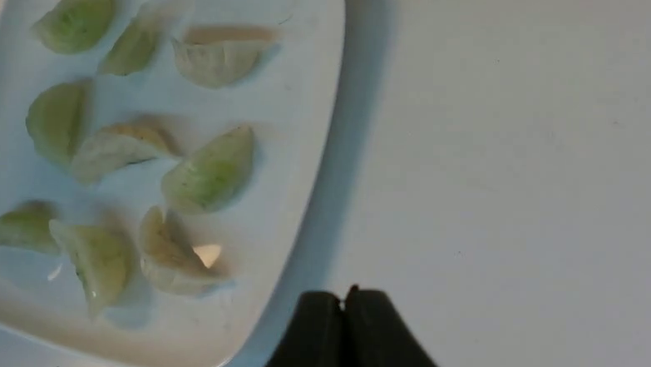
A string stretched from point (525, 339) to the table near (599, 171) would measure eight centimetres.
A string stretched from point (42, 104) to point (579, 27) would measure twenty-nine centimetres.
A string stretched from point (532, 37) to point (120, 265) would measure twenty-four centimetres.
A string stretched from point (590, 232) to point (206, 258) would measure nineteen centimetres.
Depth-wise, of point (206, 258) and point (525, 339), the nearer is point (525, 339).
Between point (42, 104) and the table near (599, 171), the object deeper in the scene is point (42, 104).
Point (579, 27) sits thirty-six centimetres from the camera.
